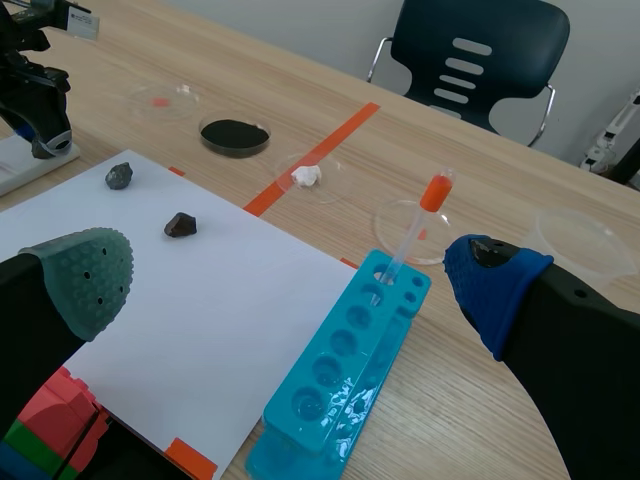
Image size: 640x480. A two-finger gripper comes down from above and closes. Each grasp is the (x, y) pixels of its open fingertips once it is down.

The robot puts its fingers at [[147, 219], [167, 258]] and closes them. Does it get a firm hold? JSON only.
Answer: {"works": false, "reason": "misses"}

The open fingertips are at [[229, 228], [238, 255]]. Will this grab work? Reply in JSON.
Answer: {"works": false, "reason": "misses"}

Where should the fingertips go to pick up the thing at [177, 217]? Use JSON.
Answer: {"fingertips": [[169, 211], [195, 247]]}

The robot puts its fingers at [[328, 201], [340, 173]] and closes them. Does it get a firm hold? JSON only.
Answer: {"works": false, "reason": "misses"}

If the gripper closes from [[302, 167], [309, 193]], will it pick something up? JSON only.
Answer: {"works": true}

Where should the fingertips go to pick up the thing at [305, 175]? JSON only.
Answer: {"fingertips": [[301, 161], [309, 199]]}

